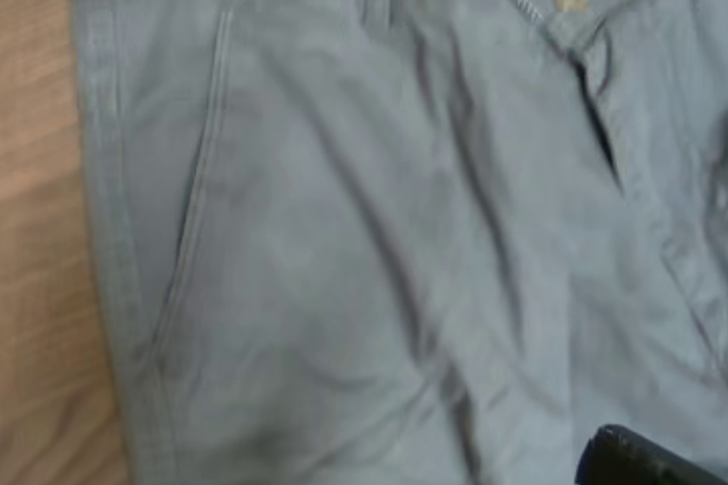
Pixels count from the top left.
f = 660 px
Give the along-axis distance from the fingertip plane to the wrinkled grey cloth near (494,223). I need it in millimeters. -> Something like 187 mm.
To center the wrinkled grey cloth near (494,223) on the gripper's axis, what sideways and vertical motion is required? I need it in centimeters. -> It's 9.7 cm to the right and 5.7 cm down in the gripper's frame.
